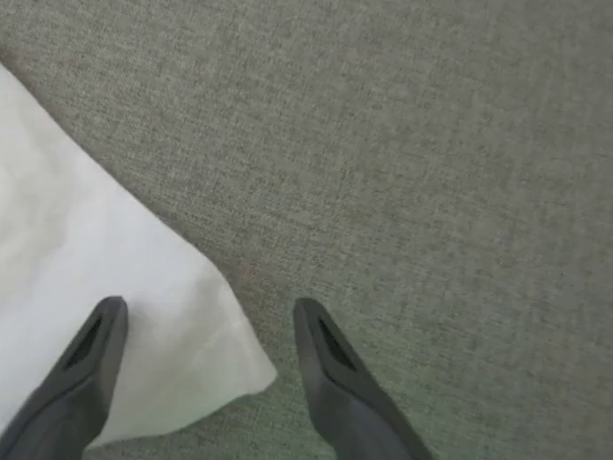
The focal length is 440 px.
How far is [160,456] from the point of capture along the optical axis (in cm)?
10.5

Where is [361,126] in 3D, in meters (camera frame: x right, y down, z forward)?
(0.015, -0.030, 0.137)

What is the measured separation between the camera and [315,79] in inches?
5.44

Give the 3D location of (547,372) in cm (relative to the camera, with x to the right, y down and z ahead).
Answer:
(6.4, 3.9, 13.1)

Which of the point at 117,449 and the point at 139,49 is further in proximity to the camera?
the point at 139,49

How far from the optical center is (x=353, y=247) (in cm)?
12.7

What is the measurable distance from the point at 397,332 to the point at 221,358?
0.05 meters

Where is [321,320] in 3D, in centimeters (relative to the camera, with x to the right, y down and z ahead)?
(0.3, 2.0, 10.0)

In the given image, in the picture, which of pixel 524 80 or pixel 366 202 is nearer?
pixel 366 202

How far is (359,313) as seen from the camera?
123 mm

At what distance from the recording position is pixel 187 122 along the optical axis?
4.93 inches

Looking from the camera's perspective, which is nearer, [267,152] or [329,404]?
[329,404]

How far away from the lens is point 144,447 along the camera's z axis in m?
0.10

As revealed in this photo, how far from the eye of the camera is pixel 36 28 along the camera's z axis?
0.402ft

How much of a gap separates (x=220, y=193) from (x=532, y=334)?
0.09m

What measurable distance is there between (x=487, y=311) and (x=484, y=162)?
0.04 metres

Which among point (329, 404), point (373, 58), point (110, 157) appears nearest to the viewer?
point (329, 404)

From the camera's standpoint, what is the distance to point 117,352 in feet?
0.29

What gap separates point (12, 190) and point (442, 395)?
0.413 ft

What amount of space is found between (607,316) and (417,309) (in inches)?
2.16

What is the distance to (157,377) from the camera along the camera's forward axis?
0.10 meters

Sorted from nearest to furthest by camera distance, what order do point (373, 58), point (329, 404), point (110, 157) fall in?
point (329, 404)
point (110, 157)
point (373, 58)
